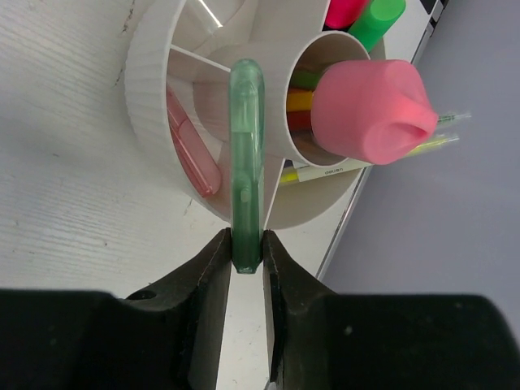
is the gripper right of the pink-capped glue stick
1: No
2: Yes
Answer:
1: No
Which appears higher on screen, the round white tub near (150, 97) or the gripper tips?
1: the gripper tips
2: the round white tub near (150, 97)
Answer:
2: the round white tub near (150, 97)
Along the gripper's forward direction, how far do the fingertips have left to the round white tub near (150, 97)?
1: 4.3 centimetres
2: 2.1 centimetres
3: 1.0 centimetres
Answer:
1: 4.3 centimetres
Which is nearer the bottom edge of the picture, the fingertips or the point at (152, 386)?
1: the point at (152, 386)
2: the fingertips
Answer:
1: the point at (152, 386)
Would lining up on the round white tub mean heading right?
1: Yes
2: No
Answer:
2: No
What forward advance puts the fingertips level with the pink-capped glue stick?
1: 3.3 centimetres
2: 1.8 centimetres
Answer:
2: 1.8 centimetres
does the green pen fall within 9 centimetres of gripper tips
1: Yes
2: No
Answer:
1: Yes
